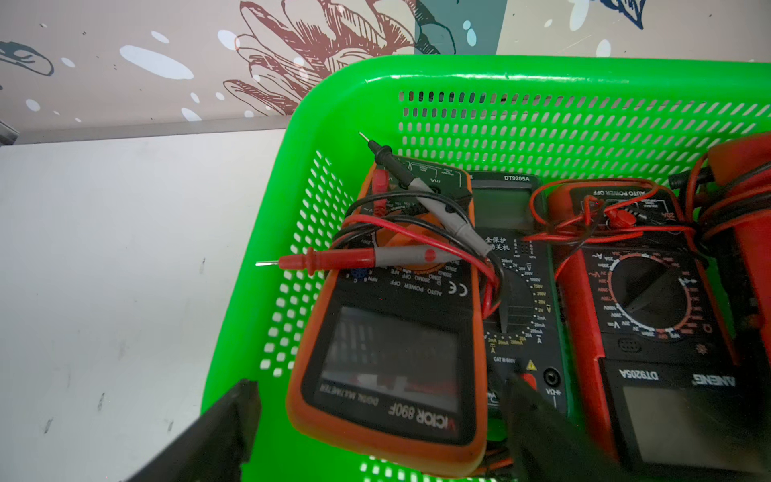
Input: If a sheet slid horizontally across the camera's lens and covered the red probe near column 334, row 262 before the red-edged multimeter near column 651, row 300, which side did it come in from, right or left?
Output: left
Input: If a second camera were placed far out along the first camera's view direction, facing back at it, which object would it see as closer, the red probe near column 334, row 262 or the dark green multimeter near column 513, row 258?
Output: the dark green multimeter
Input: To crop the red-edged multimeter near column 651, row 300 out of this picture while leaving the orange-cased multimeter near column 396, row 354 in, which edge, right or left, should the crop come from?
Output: right
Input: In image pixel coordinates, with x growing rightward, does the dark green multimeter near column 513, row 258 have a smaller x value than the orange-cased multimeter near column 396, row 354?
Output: no
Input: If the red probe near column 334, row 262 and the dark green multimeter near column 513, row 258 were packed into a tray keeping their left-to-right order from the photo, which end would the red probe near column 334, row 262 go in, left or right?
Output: left
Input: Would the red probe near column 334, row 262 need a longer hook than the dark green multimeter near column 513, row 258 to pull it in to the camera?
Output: no
